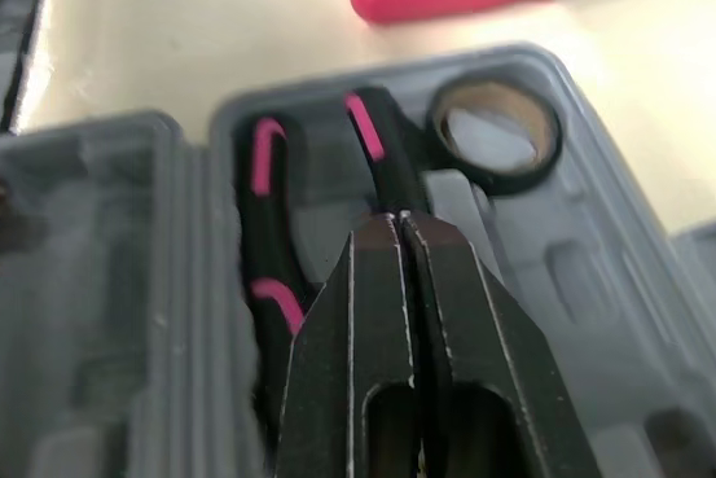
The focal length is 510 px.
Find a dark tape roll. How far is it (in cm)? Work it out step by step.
Location: (496, 92)
Edge pixels: (436, 95), (552, 169)
Apparent size = sqrt((552 - 436)^2 + (169 - 95)^2) = 138 px
Real size ≈ 4.4 cm
Depth = focal length * real size / apparent size = 510 * 4.4 / 138 = 16.3 cm
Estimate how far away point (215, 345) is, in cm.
13.0
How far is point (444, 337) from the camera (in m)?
0.06
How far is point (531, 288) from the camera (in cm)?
14.0
